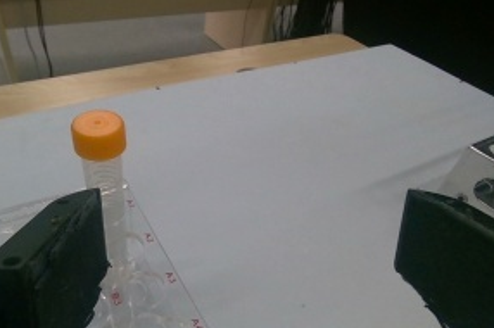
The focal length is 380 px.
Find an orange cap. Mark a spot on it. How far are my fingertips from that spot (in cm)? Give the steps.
Where the fingertips would meet: at (245, 210), depth ≈ 11.2 cm
Orange cap: at (99, 128), depth ≈ 14.5 cm
Ahead = object depth − fingertip depth = 14.5 − 11.2 = 3.3 cm
Right of the fingertips ≈ -5.4 cm
Down from the fingertips ≈ -3.1 cm
Total distance = √(ahead² + right² + down²) = √(3.3² + (-5.4)² + (-3.1)²) = 7.0 cm
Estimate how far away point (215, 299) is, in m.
0.23
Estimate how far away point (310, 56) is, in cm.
56.6
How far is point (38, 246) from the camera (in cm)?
7.0
